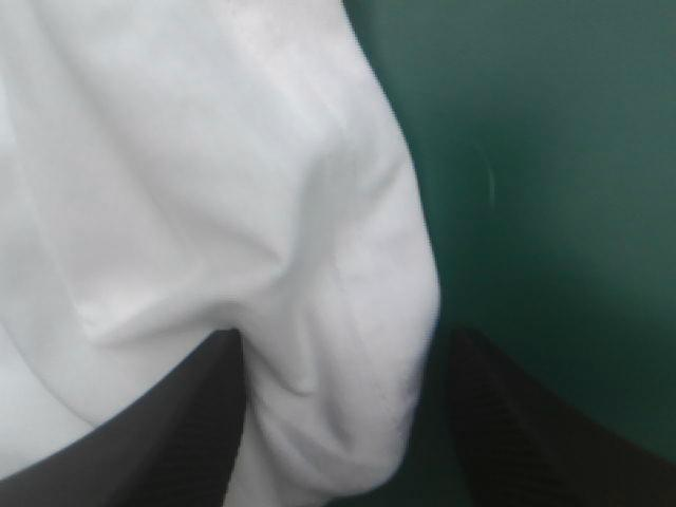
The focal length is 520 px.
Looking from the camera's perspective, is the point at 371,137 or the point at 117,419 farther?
the point at 371,137

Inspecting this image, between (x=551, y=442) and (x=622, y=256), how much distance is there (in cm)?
5.6

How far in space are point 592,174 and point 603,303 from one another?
0.029 m

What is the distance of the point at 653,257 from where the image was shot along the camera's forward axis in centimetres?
11.3

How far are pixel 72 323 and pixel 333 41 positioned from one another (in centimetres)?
9.3

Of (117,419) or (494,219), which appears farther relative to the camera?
(494,219)

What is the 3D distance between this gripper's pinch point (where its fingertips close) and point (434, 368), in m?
0.024

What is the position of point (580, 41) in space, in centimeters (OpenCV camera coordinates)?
(5.1, -3.9, 11.0)

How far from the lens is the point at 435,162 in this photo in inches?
4.78

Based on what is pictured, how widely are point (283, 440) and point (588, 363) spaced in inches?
2.85

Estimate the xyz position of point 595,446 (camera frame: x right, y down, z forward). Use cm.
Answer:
(3.6, 3.0, 7.3)

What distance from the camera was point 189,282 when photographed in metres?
0.120

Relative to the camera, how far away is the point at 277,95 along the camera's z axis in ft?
0.349

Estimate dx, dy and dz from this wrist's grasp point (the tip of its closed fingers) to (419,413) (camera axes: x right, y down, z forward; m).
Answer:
(0.019, 0.014, 0.008)

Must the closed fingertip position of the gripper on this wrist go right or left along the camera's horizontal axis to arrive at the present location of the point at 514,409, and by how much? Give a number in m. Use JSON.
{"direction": "right", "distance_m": 0.027}

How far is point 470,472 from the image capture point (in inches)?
4.15

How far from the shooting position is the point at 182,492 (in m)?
0.080

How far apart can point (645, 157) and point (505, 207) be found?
0.030 meters

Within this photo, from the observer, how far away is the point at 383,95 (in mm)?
118

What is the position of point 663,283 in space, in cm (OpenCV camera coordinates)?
(7.0, 1.2, 11.3)

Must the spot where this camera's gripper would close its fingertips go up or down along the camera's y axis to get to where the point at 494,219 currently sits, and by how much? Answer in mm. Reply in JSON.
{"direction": "up", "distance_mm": 34}

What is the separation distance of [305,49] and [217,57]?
0.062 ft

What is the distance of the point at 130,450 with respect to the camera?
2.86 inches

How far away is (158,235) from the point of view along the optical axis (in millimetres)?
121
